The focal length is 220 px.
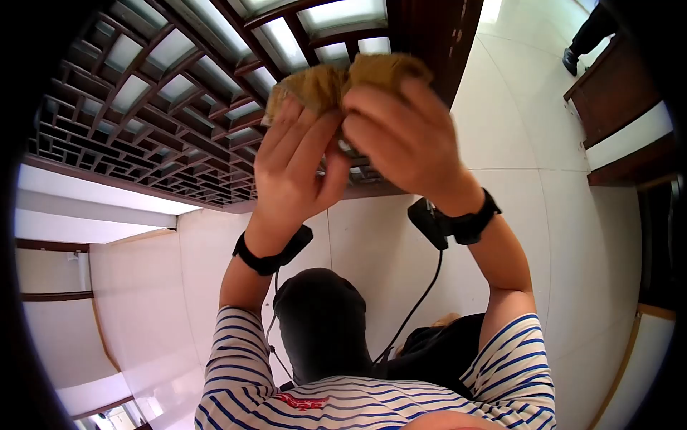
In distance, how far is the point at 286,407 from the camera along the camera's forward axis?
16.9 centimetres

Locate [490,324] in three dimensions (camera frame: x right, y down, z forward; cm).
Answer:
(19.2, 12.8, 23.7)

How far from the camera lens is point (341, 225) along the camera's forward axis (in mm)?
708

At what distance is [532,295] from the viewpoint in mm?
225

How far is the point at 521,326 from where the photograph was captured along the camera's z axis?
0.190 m

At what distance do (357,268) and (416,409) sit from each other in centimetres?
53.5

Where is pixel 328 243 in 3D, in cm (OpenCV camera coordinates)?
(-7.1, 4.1, 71.6)

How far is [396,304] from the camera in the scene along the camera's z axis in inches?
26.85

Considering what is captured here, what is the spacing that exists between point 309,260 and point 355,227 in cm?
18.8

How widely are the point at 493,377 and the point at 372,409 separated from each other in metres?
0.154

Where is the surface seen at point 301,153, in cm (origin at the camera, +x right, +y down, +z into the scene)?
(-3.6, -5.7, 15.4)

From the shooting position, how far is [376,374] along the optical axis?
437 mm

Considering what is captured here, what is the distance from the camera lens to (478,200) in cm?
19.7

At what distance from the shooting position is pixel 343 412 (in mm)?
169

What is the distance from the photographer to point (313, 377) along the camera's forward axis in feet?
1.090
